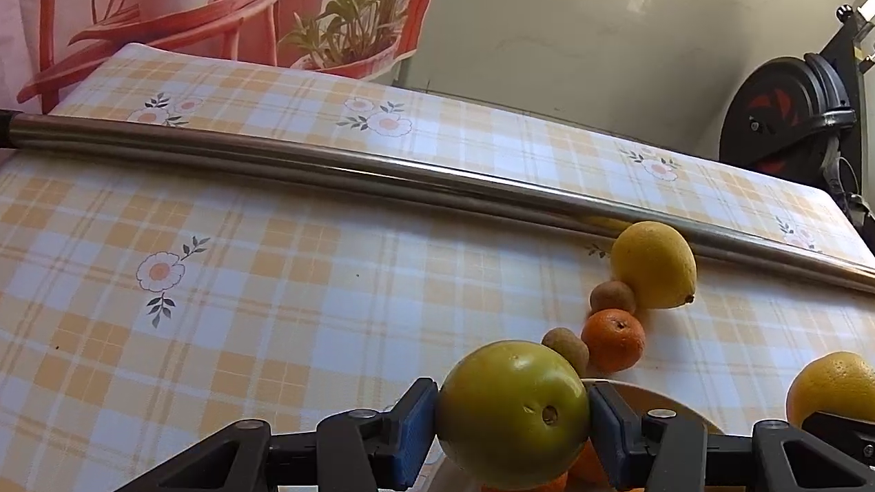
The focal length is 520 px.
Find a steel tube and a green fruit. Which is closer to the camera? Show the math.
Steel tube: at (104, 140), depth ≈ 28.3 cm
Green fruit: at (513, 404), depth ≈ 12.8 cm
Comparison: 12.8 < 28.3
Closer to the camera: green fruit
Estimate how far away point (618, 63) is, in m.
1.435
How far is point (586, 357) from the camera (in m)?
0.284
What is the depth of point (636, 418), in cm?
11.2
